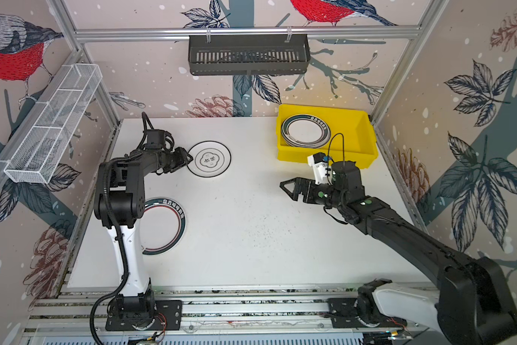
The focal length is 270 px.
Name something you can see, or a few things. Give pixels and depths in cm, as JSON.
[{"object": "aluminium rail frame", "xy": [283, 310], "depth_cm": 76.5}, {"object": "black hanging wire basket", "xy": [218, 56], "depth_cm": 110.4}, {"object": "white wire mesh shelf", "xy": [35, 160], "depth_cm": 71.2}]
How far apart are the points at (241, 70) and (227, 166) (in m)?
0.37
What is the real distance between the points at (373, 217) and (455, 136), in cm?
47.0
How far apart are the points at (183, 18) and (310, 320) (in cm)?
101.4
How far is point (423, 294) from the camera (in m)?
0.53
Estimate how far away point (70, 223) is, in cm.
94.8
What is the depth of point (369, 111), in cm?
124.9
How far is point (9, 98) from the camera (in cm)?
71.4
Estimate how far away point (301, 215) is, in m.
0.95
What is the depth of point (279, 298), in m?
0.78
